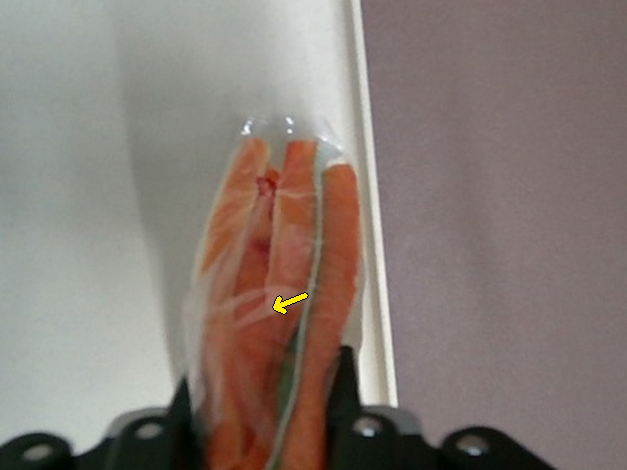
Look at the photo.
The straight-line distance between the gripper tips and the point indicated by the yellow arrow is 2.3 centimetres.
